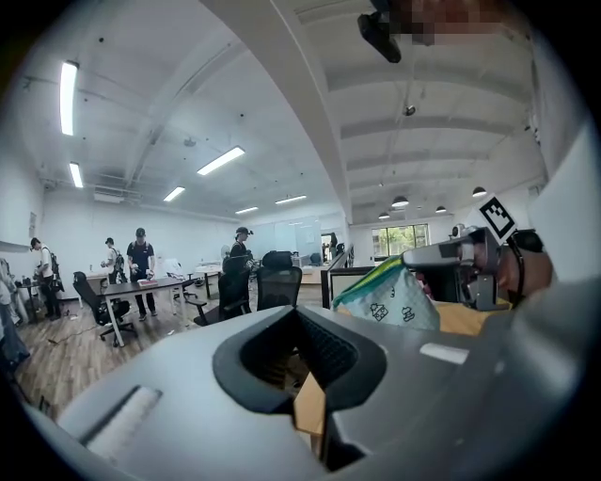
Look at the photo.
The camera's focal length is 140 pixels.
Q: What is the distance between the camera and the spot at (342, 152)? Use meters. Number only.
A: 3.64
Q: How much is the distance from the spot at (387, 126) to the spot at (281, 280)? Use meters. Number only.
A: 4.08
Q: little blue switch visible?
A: no
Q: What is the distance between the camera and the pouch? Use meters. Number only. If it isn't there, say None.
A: 0.18
